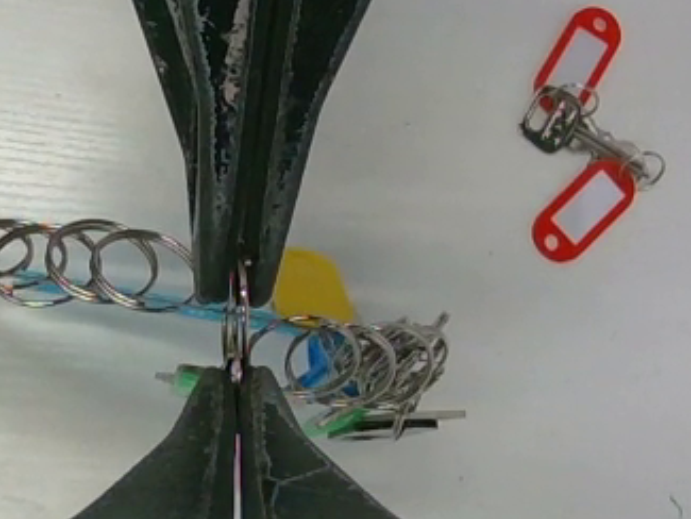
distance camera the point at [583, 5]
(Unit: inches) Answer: 13.8 inches
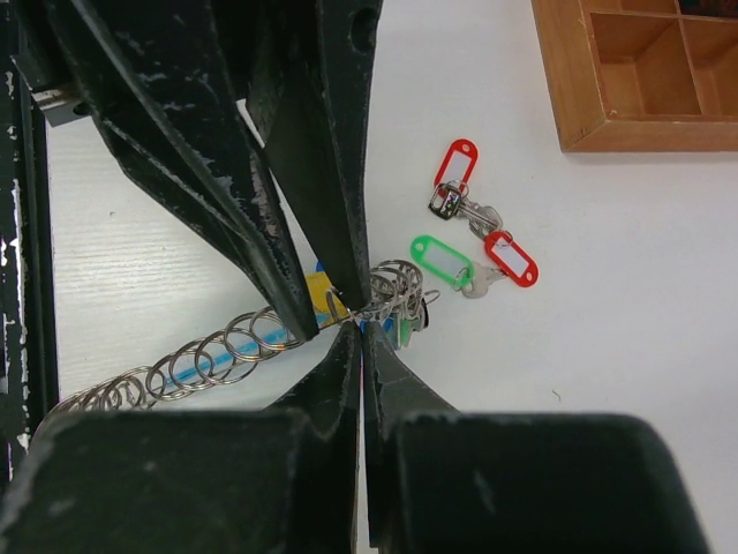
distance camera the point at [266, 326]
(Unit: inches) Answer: 10.9 inches
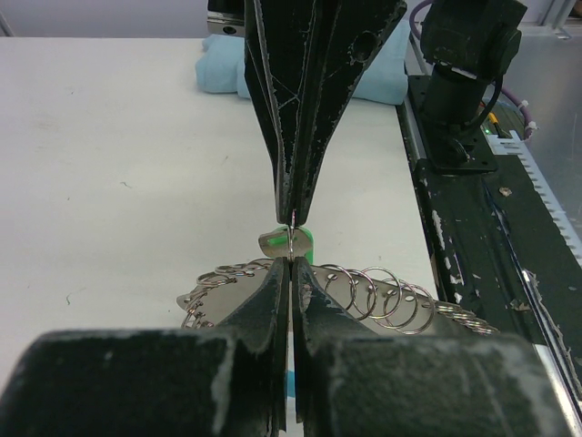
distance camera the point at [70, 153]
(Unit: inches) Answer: 16.4 inches
